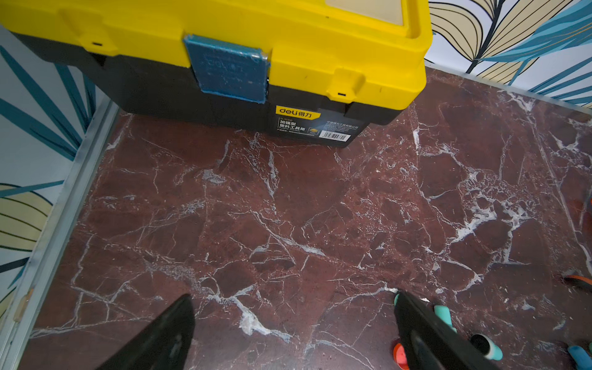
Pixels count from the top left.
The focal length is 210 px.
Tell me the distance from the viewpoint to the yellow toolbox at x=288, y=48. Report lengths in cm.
16.9cm
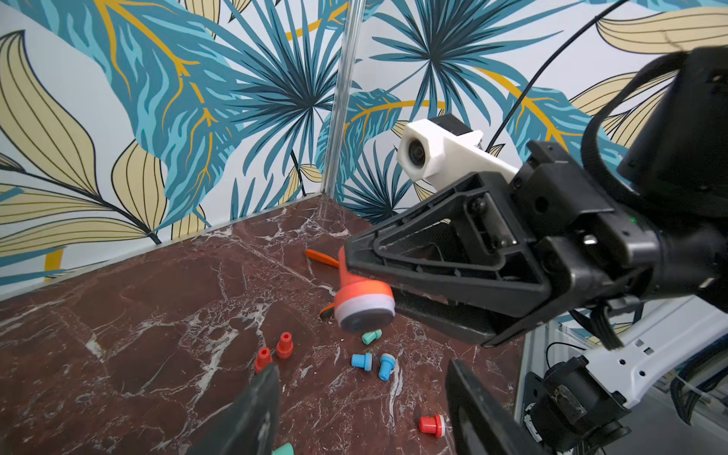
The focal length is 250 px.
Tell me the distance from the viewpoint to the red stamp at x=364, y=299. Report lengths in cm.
10.2cm
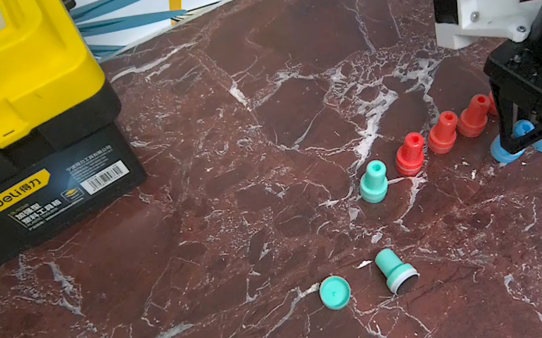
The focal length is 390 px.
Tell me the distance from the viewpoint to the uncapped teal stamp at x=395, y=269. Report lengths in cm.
31.8cm
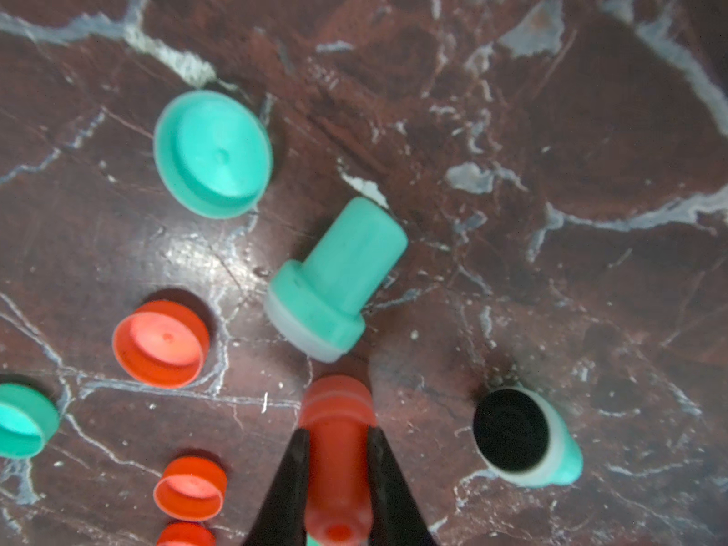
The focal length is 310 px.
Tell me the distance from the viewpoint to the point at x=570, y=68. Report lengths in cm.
7.6cm
